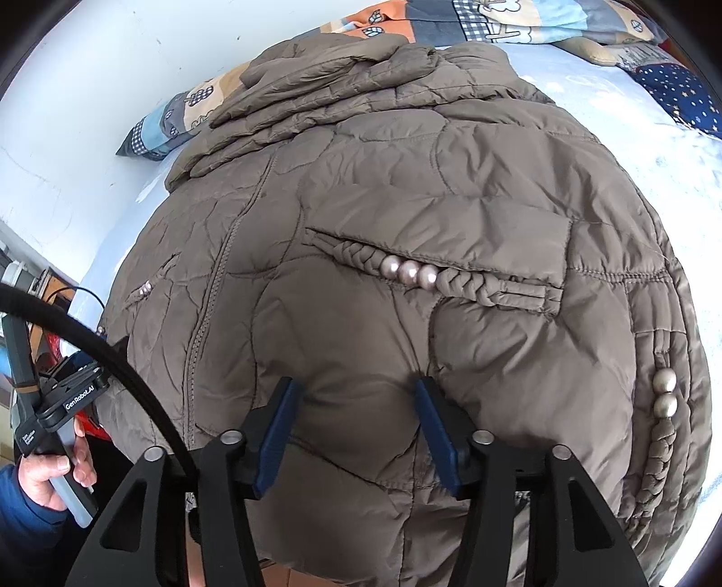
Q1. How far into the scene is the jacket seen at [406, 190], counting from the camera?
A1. Approximately 143mm

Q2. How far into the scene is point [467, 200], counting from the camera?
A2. Approximately 123mm

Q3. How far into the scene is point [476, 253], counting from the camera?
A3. Approximately 110mm

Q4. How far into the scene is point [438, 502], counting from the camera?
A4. Approximately 88mm

